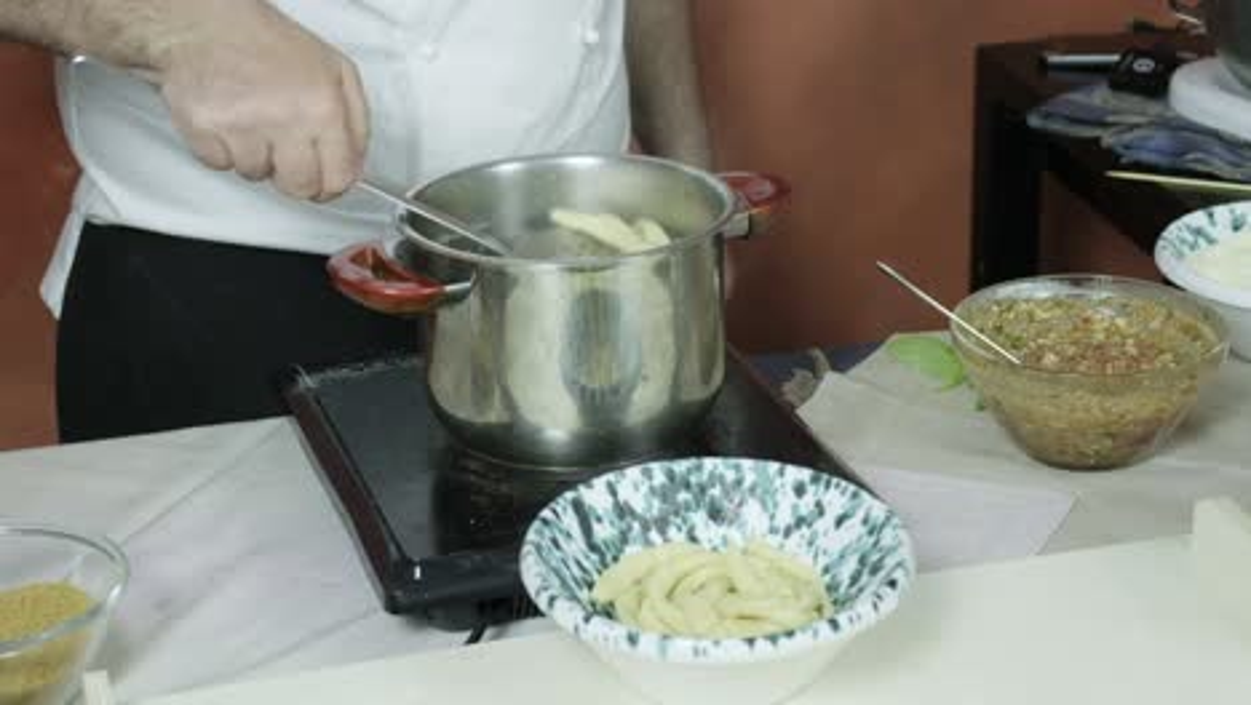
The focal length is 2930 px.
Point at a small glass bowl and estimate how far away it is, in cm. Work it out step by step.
Position in the image: (1081, 396)
Edge pixels: (968, 377), (1209, 377)
Apparent size = 1209 - 968 = 241 px
Physical size ≈ 16.1 cm
Distance from the camera = focal length × physical size / apparent size = 2930 × 16.1 / 241 = 195.7 cm
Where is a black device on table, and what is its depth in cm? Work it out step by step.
Position in the image: (471, 498)
Edge pixels: (332, 492), (846, 465)
Apparent size = √((846 - 332)² + (492 - 465)²) = 515 px
Physical size ≈ 33.2 cm
Distance from the camera = focal length × physical size / apparent size = 2930 × 33.2 / 515 = 188.9 cm
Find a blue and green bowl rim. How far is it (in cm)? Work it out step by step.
Position in the image: (720, 647)
Edge pixels: (527, 591), (915, 575)
Apparent size = √((915 - 527)² + (591 - 575)²) = 388 px
Physical size ≈ 21.4 cm
Distance from the camera = focal length × physical size / apparent size = 2930 × 21.4 / 388 = 161.6 cm
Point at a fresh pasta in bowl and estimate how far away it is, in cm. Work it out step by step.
Position in the image: (715, 591)
Edge pixels: (592, 591), (827, 594)
Apparent size = √((827 - 592)² + (594 - 591)²) = 235 px
Physical size ≈ 13.6 cm
Distance from the camera = focal length × physical size / apparent size = 2930 × 13.6 / 235 = 169.6 cm
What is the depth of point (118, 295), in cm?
242.2
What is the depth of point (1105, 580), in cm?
178.0
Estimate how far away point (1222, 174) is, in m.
2.437
